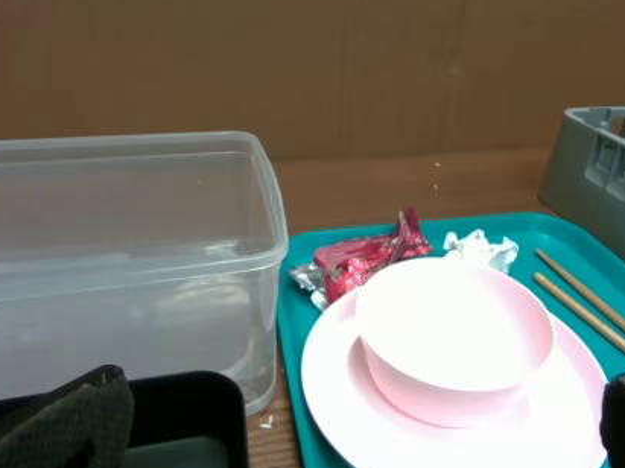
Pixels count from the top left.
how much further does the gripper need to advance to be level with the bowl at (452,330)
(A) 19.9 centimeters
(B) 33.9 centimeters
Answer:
A
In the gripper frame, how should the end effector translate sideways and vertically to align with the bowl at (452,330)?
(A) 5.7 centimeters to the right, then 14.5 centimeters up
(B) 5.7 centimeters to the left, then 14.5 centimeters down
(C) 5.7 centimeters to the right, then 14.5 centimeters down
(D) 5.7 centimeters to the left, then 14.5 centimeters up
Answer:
C
